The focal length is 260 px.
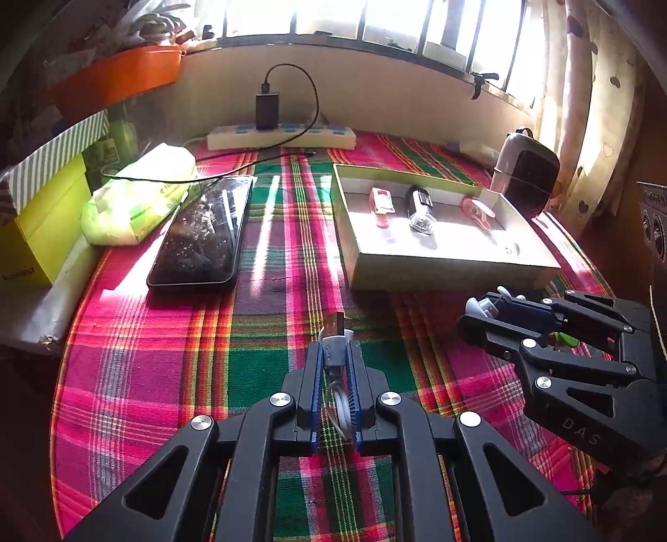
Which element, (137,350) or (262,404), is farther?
(137,350)

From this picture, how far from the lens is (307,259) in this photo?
20.4 cm

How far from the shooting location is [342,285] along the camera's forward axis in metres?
0.190

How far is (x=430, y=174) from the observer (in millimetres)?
383

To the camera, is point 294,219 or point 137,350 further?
point 294,219

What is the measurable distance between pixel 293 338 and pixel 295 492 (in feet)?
0.307

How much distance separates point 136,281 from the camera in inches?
6.59

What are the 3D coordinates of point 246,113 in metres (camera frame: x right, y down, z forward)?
(-0.180, -0.353, 0.427)

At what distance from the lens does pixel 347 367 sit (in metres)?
0.105

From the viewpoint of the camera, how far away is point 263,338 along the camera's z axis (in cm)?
15.5

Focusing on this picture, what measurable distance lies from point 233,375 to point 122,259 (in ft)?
0.539

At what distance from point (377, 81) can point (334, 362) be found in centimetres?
56.5

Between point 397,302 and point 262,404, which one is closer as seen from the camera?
point 262,404

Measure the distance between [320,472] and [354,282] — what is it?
125 mm

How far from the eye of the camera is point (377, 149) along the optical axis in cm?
42.8

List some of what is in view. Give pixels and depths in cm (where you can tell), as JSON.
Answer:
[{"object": "cloth", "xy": [258, 366], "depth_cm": 14.2}, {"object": "phone", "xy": [202, 237], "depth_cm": 19.4}, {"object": "tissue pack", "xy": [134, 199], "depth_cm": 17.6}, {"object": "power strip", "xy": [282, 137], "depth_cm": 36.9}, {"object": "USB cable", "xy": [334, 333]}]

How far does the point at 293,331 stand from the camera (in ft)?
0.530

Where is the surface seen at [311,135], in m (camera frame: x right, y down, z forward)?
(-0.036, -0.244, 0.373)
